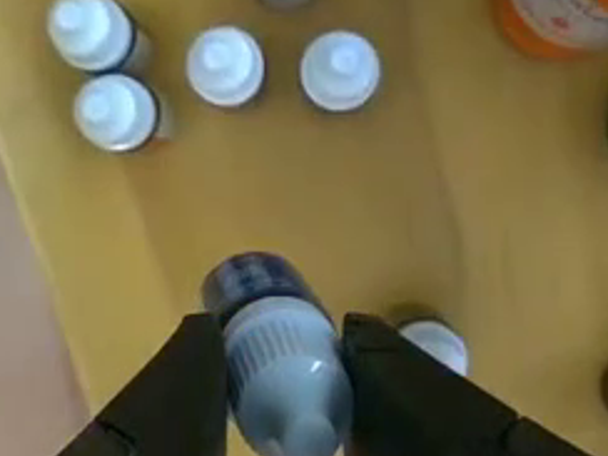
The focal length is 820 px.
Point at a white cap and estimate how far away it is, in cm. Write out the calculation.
Position in the image: (337, 61)
Opposite edges: (341, 31), (341, 110)
Size in pixels = 110 − 31 = 79 px
Physical size ≈ 1.7 cm
Distance from the camera = focal length × physical size ÷ size in pixels = 820 × 1.7 ÷ 79 = 17.6 cm
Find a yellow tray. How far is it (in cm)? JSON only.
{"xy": [449, 200], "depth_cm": 21.8}
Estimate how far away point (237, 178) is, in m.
0.223
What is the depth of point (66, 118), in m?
0.214
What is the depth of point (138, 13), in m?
0.223
